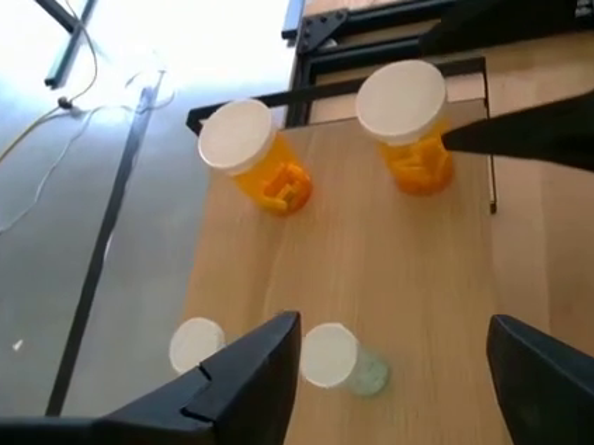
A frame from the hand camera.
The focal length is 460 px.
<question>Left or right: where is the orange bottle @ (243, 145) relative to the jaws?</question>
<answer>Left.</answer>
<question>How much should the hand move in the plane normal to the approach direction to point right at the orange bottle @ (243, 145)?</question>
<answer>Left: 7.6 centimeters / up: 2.6 centimeters.</answer>
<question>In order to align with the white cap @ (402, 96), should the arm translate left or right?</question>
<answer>Right.</answer>
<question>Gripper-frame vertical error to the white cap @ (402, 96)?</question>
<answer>Up: 5.3 centimeters.</answer>
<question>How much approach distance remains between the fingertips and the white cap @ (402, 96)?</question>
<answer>16.7 centimeters.</answer>
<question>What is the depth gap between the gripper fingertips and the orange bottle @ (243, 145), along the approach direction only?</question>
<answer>17.6 centimeters.</answer>
